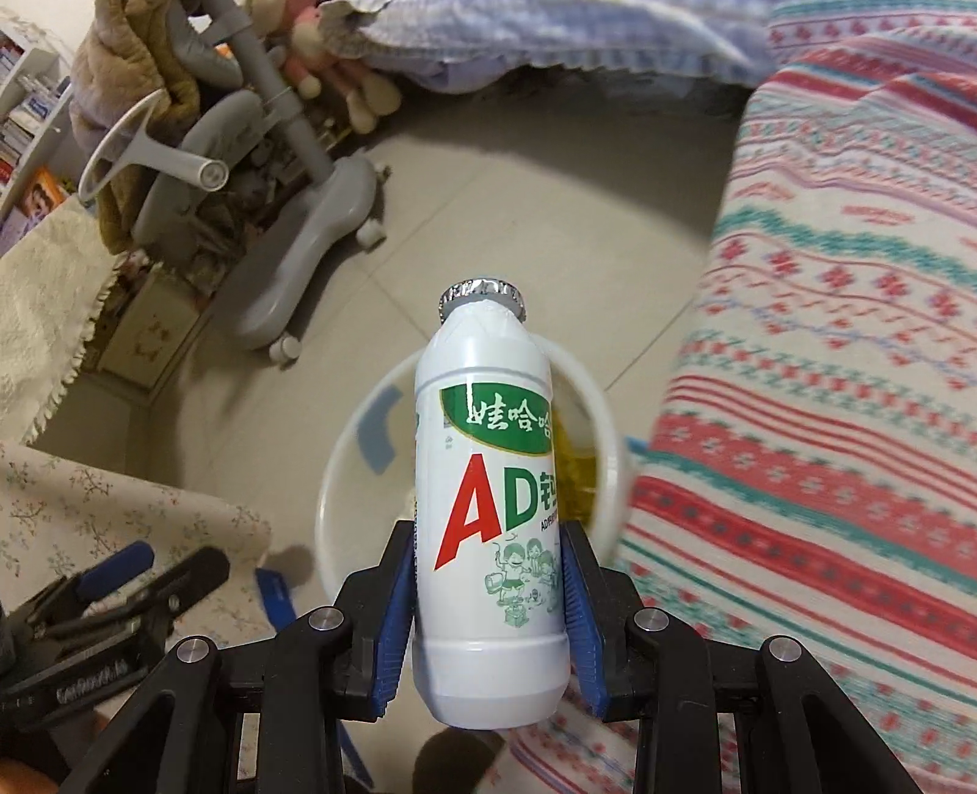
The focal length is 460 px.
Looking at the picture, what's the actual width of the white AD milk bottle in cm?
=> 2.8
Hey, which is nearer the camera, the white AD milk bottle or the striped bedspread @ x=805, y=489?
=> white AD milk bottle
